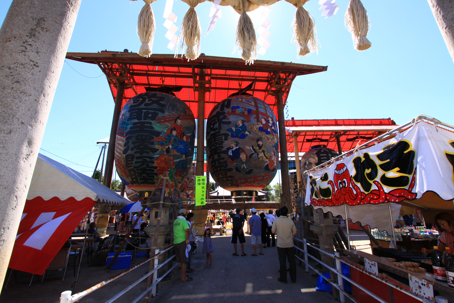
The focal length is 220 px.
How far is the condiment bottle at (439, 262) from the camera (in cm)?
205.1
